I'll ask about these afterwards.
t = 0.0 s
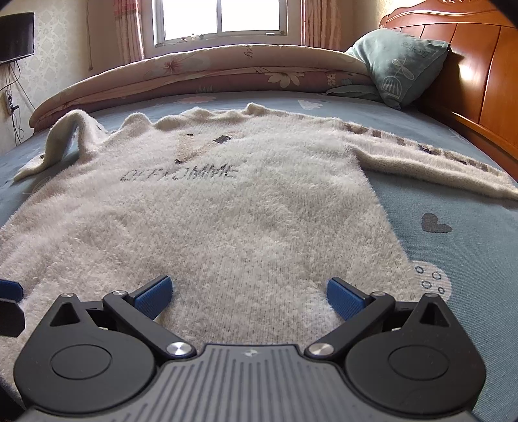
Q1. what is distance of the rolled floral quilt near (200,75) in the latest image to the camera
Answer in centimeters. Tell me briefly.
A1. Around 86.1 cm.

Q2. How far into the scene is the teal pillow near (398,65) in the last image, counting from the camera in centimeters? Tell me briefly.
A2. 62.8 cm from the camera.

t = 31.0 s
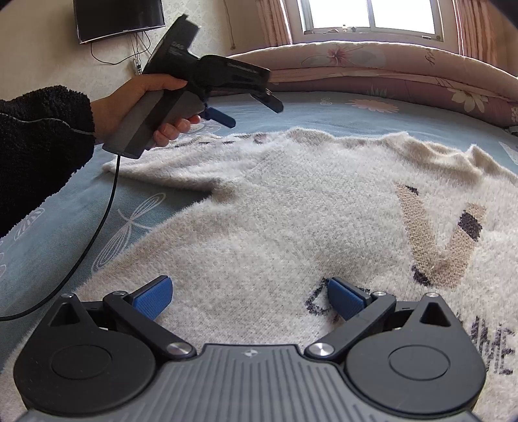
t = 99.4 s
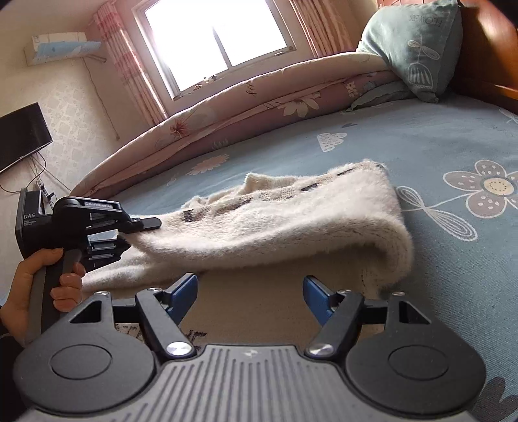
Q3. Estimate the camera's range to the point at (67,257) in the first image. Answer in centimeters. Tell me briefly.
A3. That's 16.3 cm.

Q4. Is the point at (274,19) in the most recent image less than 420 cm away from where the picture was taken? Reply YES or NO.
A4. YES

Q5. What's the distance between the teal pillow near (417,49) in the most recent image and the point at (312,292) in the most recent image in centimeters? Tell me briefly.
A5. About 77.8 cm, straight-line.

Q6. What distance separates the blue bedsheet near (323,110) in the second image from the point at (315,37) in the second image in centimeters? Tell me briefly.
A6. I'd say 213.4 cm.

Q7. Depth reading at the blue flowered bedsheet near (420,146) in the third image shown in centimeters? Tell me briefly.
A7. Roughly 32.1 cm.

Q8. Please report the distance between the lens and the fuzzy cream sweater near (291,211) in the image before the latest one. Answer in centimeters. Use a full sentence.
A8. The camera is 20.5 cm from the fuzzy cream sweater near (291,211) in the image before the latest one.

